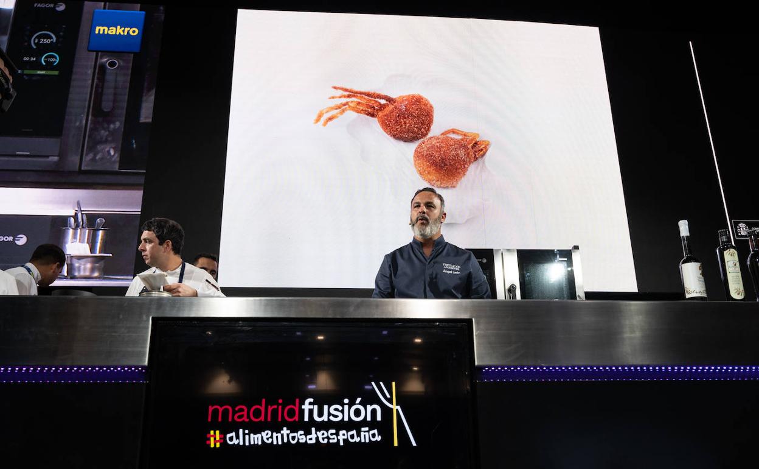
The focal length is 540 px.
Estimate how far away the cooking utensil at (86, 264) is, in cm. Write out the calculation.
Endpoints: (66, 257), (111, 257)
Real size ≈ 25.9 cm
Apparent size = 111 − 66 = 45 px
Depth = focal length × real size / apparent size = 540 × 25.9 / 45 = 310.8 cm
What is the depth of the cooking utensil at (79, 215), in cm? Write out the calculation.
Endpoints: (77, 200), (81, 227)
Real size ≈ 16.4 cm
Apparent size = √((81 − 77)² + (227 − 200)²) = 27 px
Depth = focal length × real size / apparent size = 540 × 16.4 / 27 = 328.0 cm
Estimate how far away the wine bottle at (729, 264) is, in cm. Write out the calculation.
Endpoints: (723, 229), (736, 300)
Real size ≈ 22.3 cm
Apparent size = √((736 − 723)² + (300 − 229)²) = 72 px
Depth = focal length × real size / apparent size = 540 × 22.3 / 72 = 167.2 cm
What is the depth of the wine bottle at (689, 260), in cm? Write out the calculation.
Endpoints: (681, 220), (697, 300)
Real size ≈ 25.2 cm
Apparent size = √((697 − 681)² + (300 − 220)²) = 82 px
Depth = focal length × real size / apparent size = 540 × 25.2 / 82 = 166.0 cm
